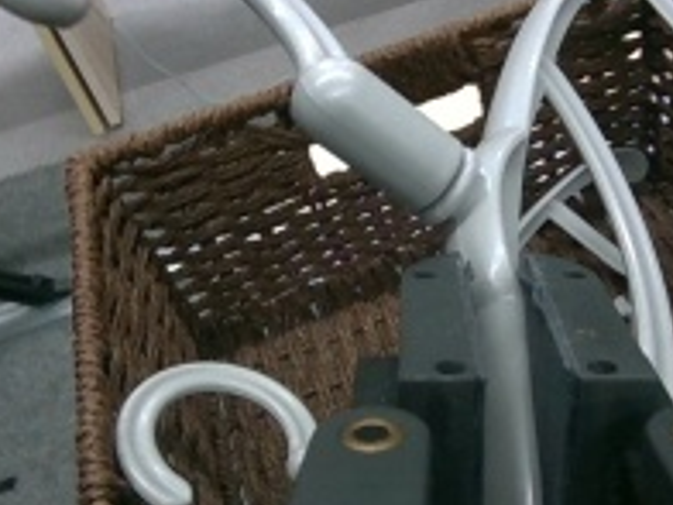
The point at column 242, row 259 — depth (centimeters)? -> It's about 34.9 centimeters away.
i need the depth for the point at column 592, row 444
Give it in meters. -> About 0.074 meters.
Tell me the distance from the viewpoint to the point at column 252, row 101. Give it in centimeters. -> The camera is 30.9 centimeters from the point at column 252, row 101.
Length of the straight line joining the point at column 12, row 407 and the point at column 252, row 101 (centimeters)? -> I'd say 104.5 centimeters.
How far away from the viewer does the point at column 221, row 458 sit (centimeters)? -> Its depth is about 32.0 centimeters.
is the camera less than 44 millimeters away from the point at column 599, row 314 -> Nope.
